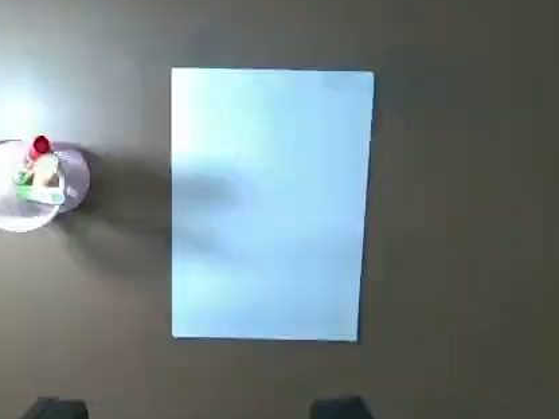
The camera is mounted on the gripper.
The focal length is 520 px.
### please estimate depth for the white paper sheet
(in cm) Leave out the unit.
57.2

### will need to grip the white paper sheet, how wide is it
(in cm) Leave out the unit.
21.2

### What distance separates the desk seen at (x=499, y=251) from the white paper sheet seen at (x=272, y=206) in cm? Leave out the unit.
26.1

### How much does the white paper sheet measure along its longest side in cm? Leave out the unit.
29.8

